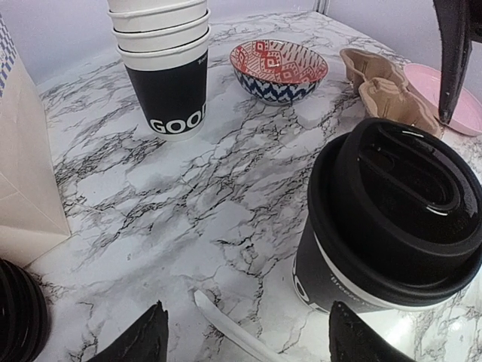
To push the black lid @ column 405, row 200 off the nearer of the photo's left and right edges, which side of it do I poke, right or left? left
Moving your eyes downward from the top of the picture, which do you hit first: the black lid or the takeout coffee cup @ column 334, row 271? the black lid
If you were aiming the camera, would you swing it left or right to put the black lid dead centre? right
